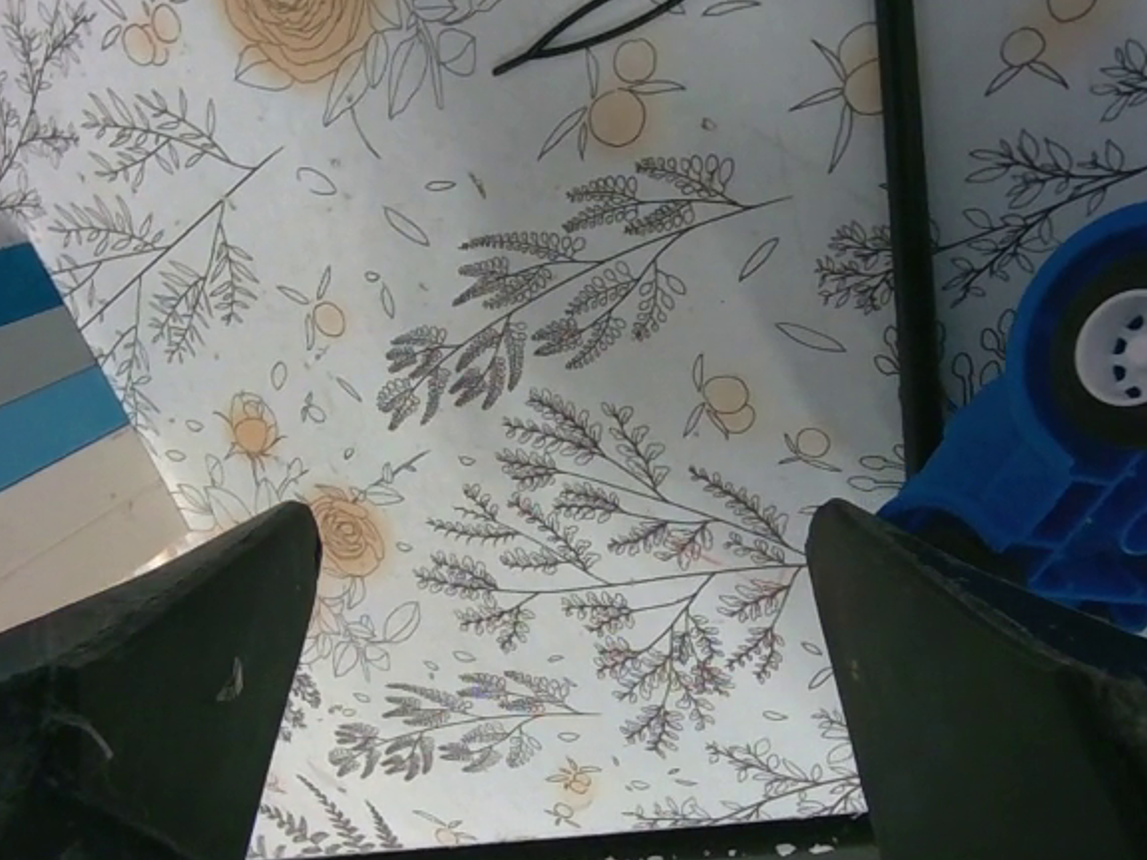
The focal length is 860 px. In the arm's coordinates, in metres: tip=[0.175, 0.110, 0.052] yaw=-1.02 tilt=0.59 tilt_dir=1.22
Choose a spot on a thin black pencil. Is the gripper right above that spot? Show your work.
Thin black pencil: at (897, 22)
Where the gripper would land: (649, 413)
Offset right in the picture: about 0.041 m
Offset up in the picture: about 0.078 m
Picture right, in the arm's axes = (cos(yaw), sin(yaw)) = (cos(-1.02), sin(-1.02)) = (0.523, -0.852)
Picture up, in the arm's axes = (-sin(yaw), cos(yaw)) = (0.852, 0.523)
Move = offset right * picture right + offset up * picture up = 0.041 * (0.523, -0.852) + 0.078 * (0.852, 0.523) = (0.088, 0.006) m
New position = tip + move = (0.175, 0.110) + (0.088, 0.006) = (0.263, 0.116) m
Length of the move = sqrt(0.088^2 + 0.006^2) = 0.088 m
Lined up (within 0.02 m)? 0.088 >= 0.02, so no
